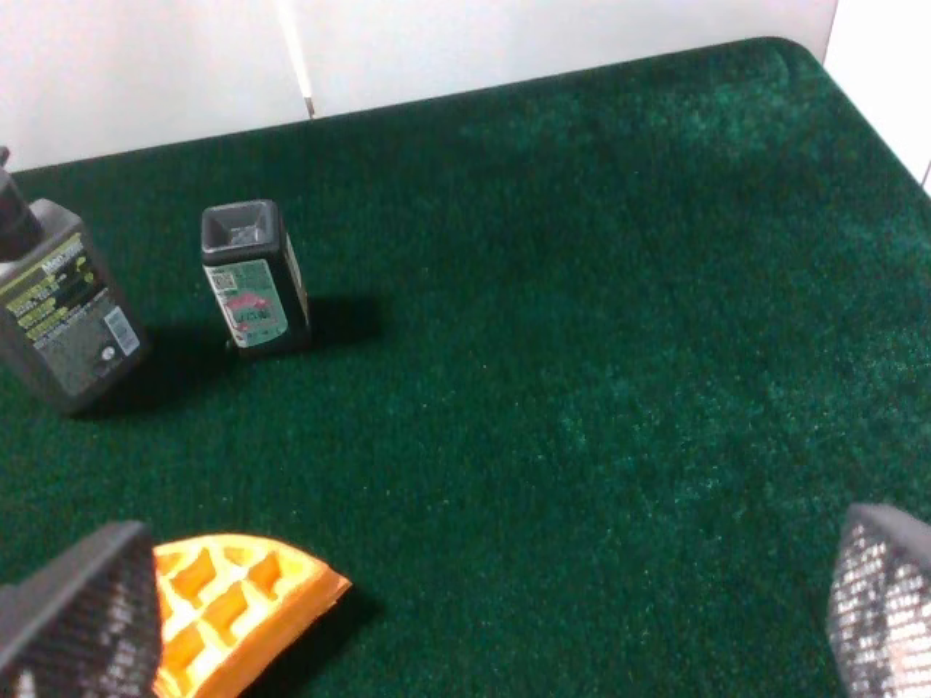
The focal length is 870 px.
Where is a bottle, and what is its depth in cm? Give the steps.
Location: (248, 253)
Edges: (231, 204), (277, 352)
Size in pixels = √((277 − 231)² + (352 − 204)²) = 155 px
Actual size ≈ 8.9 cm
Depth = focal length × actual size ÷ size in pixels = 870 × 8.9 ÷ 155 = 50.0 cm
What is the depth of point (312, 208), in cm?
59.9
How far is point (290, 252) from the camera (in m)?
0.49
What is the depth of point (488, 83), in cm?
68.1
